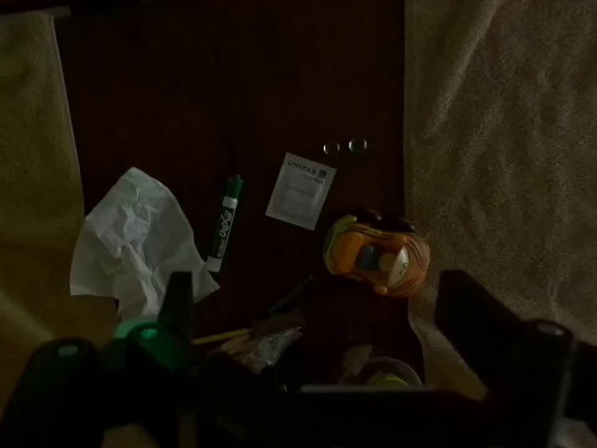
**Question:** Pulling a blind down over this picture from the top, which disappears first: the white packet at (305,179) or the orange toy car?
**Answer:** the white packet

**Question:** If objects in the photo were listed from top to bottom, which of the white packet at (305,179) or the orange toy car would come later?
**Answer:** the orange toy car

